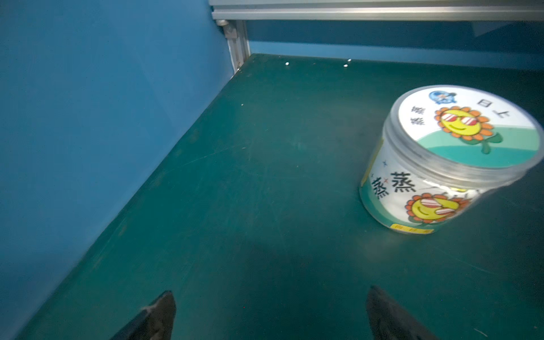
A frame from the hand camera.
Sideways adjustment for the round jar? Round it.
Right 10 cm.
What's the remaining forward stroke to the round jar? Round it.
Approximately 4 cm.
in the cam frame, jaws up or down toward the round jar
Up.
